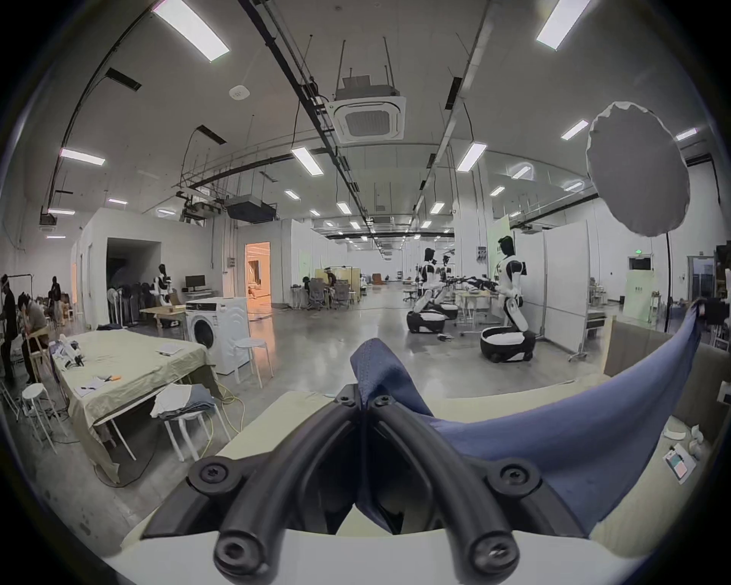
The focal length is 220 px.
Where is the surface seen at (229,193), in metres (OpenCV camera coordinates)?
(-4.787, -3.523, 6.092)

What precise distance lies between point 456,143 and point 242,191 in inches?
298.45

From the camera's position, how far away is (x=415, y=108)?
403.3 cm

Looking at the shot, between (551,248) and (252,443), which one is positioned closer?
(252,443)

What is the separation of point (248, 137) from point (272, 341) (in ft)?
18.876

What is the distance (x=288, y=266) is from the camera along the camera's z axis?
713.4 cm

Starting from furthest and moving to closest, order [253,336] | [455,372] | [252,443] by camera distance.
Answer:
[253,336], [455,372], [252,443]

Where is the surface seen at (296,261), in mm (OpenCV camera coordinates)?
(-2470, -1150, 7441)

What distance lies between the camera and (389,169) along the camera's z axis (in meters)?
7.122

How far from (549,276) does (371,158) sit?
657.8cm

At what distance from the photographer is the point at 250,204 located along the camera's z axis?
5.675m

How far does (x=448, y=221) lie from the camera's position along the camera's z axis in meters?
8.024

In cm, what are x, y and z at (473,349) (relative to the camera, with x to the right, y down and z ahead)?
(158.6, 82.7, 288.4)

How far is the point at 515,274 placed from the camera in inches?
84.87

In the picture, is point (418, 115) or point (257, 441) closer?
point (257, 441)

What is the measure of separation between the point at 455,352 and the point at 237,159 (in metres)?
7.983

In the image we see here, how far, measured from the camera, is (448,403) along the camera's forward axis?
0.906m

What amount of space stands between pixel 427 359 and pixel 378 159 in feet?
22.533

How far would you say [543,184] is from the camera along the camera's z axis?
6.276 metres

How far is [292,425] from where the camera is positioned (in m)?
0.768

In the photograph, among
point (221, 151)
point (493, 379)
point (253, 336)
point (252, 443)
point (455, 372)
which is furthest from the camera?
point (221, 151)

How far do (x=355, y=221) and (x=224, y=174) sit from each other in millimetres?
5479
